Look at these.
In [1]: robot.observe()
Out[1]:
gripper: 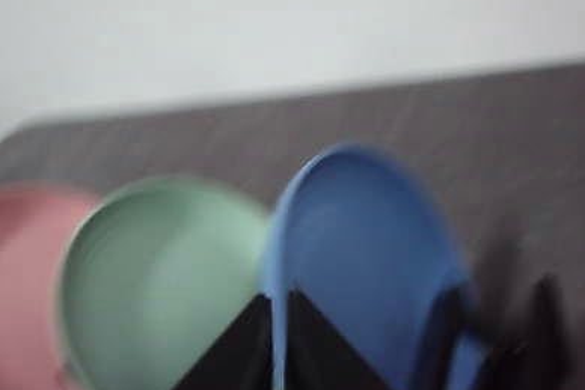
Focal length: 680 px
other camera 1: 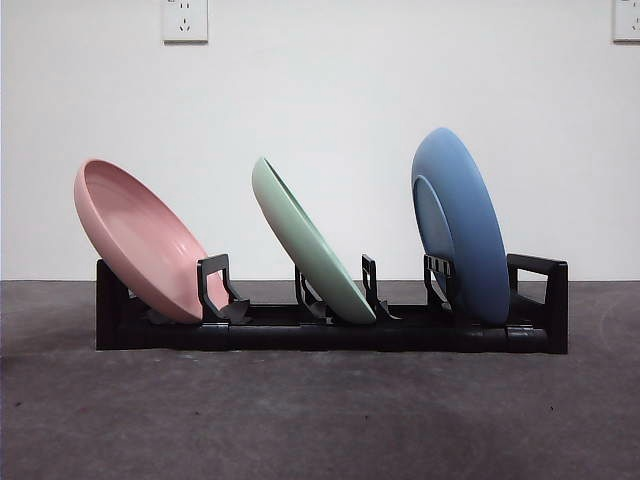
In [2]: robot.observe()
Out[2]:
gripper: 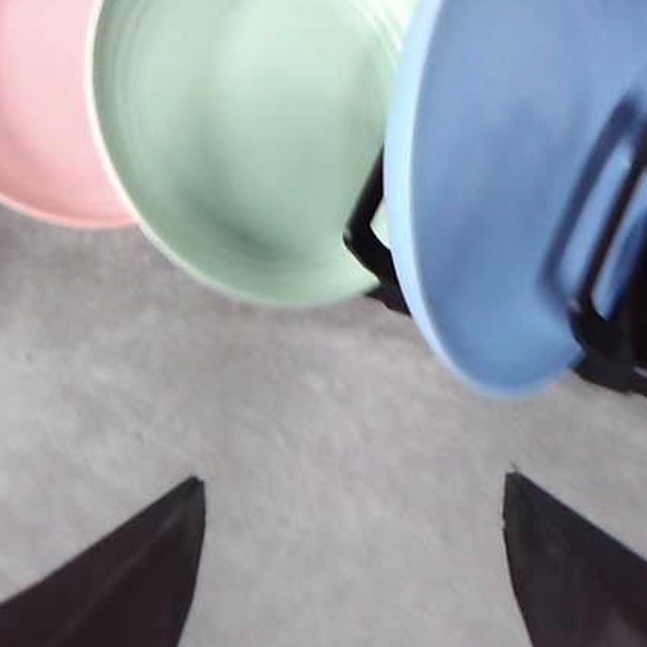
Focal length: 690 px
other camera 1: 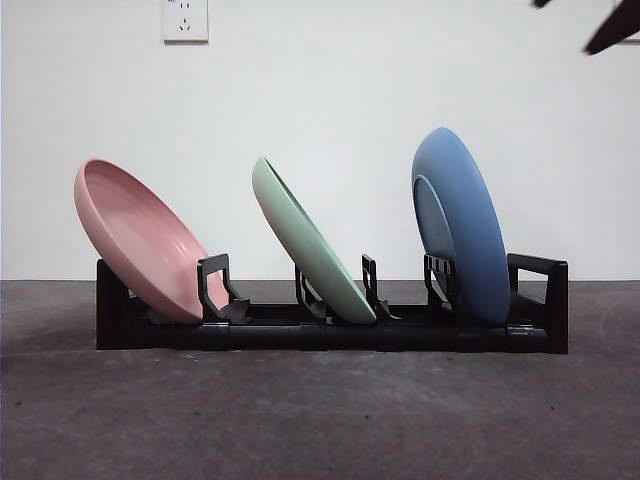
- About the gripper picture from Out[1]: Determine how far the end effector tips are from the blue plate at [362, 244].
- Roughly 281 mm.
